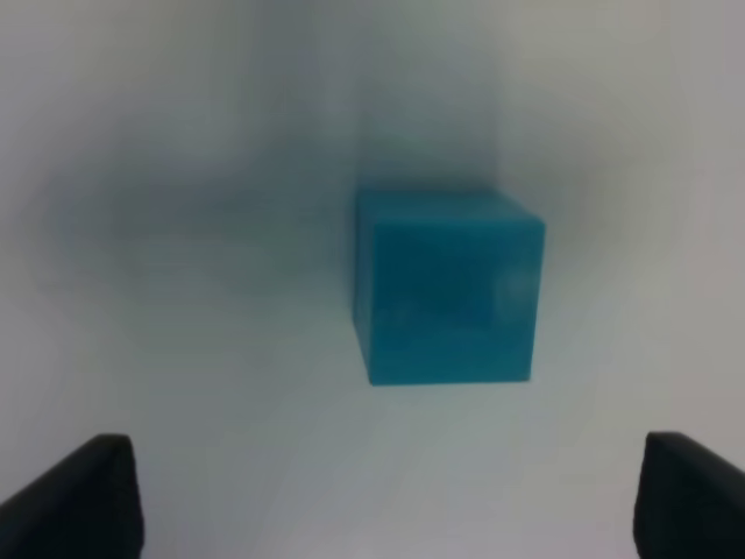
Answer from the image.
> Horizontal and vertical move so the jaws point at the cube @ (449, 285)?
0.013 m right; 0.013 m up.
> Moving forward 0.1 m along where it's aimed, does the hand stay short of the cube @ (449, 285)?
No.
